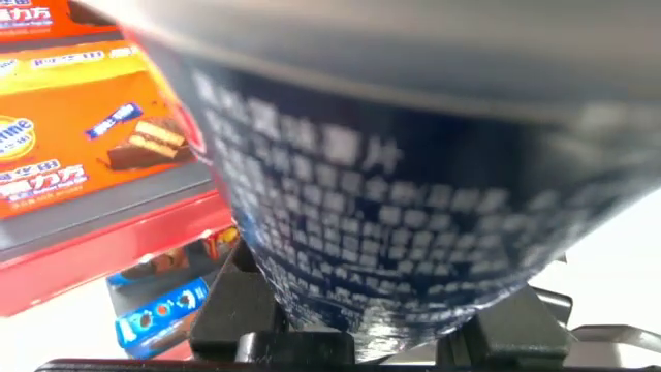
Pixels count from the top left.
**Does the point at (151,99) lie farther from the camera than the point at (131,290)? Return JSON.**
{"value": false}

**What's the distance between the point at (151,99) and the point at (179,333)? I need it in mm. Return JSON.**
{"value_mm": 420}

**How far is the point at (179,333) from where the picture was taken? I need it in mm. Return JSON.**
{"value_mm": 530}

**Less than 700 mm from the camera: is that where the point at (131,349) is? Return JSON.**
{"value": true}

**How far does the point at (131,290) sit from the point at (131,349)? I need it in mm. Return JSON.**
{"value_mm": 117}

